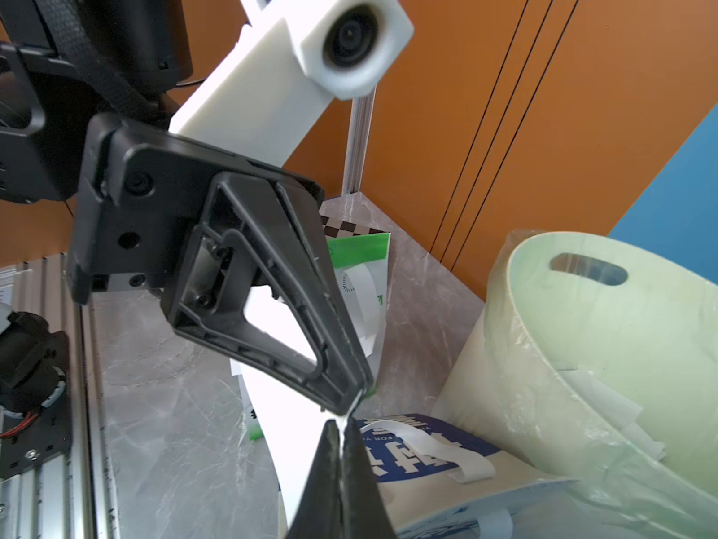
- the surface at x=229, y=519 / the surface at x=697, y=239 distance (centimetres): 68.7
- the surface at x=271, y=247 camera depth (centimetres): 9.5
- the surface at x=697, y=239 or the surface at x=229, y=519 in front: surface at x=229, y=519
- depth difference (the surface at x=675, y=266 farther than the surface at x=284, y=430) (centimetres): 23.7
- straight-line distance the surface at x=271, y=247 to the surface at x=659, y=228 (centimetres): 57.2
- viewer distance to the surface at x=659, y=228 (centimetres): 44.8
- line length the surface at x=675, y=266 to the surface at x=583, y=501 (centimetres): 27.2
